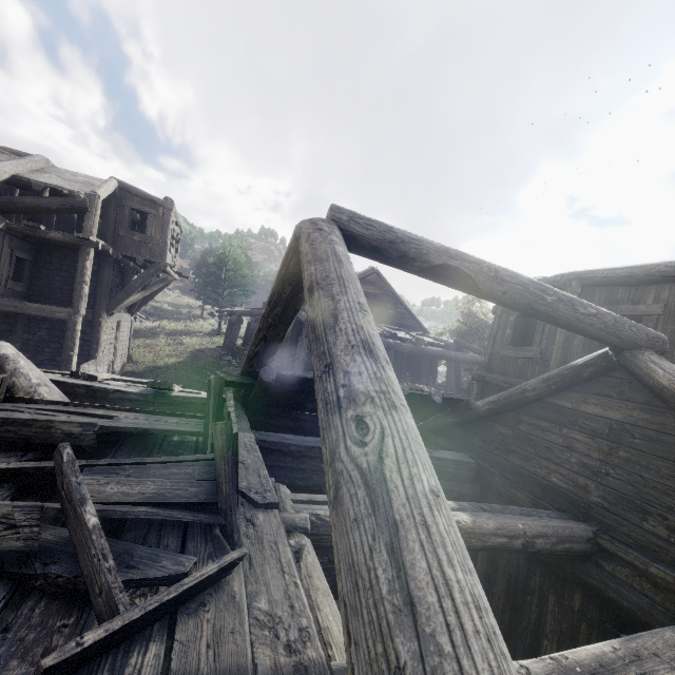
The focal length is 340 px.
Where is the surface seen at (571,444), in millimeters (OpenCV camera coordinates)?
(3591, 1645, 5188)

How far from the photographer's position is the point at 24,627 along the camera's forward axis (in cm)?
160

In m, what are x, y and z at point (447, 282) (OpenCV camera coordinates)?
(1.36, -0.68, 4.16)

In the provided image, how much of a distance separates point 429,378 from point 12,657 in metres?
17.7

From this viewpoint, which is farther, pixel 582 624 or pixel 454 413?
pixel 454 413

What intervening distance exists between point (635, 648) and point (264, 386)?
487 cm

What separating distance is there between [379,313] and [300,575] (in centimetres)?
1750

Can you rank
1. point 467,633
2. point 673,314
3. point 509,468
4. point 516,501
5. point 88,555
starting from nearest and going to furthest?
point 467,633, point 88,555, point 516,501, point 509,468, point 673,314

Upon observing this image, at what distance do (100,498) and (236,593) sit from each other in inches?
46.3

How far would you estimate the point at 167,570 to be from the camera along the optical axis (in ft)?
6.55

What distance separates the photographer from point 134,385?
7.90 metres

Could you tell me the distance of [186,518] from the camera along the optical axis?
234 centimetres

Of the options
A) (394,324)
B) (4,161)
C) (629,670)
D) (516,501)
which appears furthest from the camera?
(394,324)

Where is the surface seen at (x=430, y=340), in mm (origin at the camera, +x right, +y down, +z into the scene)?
(5332, 151, 19281)

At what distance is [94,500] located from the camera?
234 cm

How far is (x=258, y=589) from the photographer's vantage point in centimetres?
212

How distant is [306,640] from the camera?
1.82 m

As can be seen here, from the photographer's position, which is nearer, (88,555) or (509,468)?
(88,555)

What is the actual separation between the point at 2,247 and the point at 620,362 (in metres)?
17.4

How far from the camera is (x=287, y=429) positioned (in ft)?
25.6

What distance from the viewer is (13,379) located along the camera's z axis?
200 inches

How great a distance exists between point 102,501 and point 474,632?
2.52 metres
